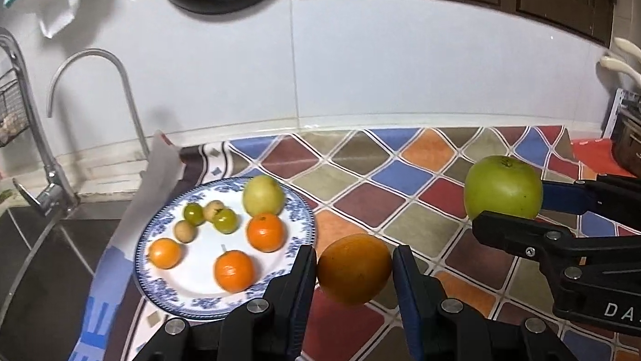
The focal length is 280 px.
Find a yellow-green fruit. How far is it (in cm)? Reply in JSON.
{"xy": [264, 195], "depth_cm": 30.2}
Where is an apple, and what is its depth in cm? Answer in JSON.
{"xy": [501, 185], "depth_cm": 13.8}
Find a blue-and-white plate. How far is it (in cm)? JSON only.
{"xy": [187, 291], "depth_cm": 22.7}
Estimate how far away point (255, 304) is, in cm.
7.6
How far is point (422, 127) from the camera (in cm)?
43.2
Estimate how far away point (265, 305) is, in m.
0.08
